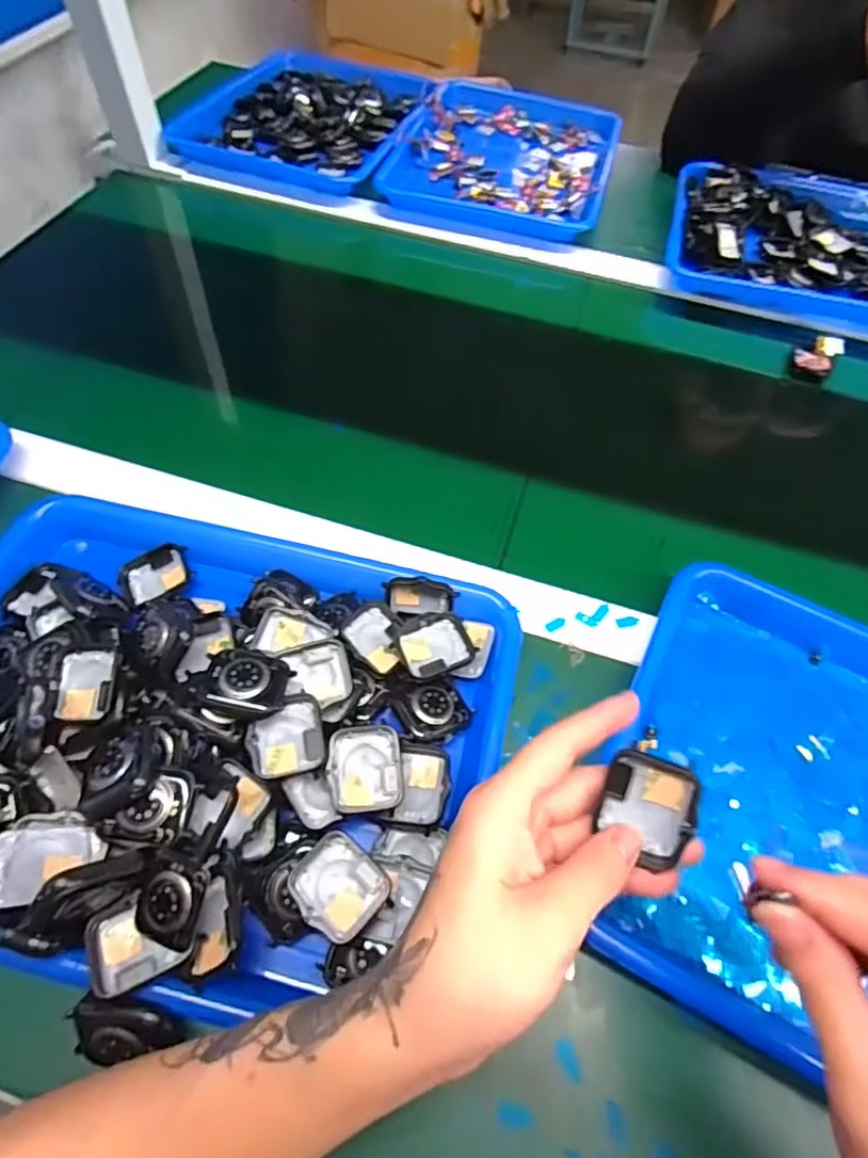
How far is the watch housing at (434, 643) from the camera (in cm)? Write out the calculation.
Edges: (399, 656), (467, 634)
Actual size ≈ 4.4 cm
Size in pixels = √((467 - 399)² + (656 - 634)²) = 71 px
Focal length ≈ 610 px
Depth = focal length × actual size / size in pixels = 610 × 4.4 / 71 = 37.8 cm
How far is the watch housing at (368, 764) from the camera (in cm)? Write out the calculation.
Edges: (364, 726), (363, 814)
Actual size ≈ 4.6 cm
Size in pixels = √((364 - 363)² + (814 - 726)²) = 88 px
Depth = focal length × actual size / size in pixels = 610 × 4.6 / 88 = 31.9 cm
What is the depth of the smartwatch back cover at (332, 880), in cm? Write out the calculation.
Edges: (303, 857), (369, 922)
Actual size ≈ 4.5 cm
Size in pixels = √((369 - 303)² + (922 - 857)²) = 93 px
Depth = focal length × actual size / size in pixels = 610 × 4.5 / 93 = 29.5 cm
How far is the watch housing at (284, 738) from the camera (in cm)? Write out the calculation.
Edges: (245, 748), (322, 729)
Actual size ≈ 4.2 cm
Size in pixels = √((322 - 245)² + (748 - 729)²) = 79 px
Depth = focal length × actual size / size in pixels = 610 × 4.2 / 79 = 32.4 cm
